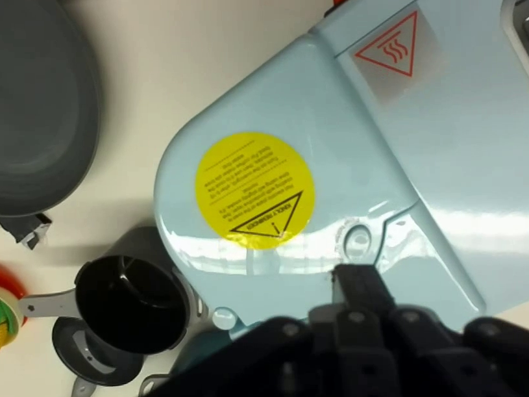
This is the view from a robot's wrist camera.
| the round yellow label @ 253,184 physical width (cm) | 6.3 |
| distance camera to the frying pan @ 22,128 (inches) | 19.0 |
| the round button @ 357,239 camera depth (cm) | 24.9 |
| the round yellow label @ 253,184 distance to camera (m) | 0.248 |
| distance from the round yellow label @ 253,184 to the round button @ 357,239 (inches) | 2.4 |
